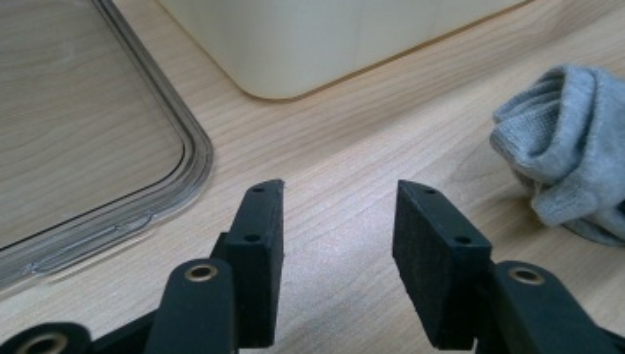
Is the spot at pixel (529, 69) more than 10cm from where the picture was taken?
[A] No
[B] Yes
[B] Yes
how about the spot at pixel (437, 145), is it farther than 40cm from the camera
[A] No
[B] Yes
[A] No
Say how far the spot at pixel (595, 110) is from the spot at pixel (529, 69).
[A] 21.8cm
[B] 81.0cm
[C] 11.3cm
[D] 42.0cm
[C] 11.3cm
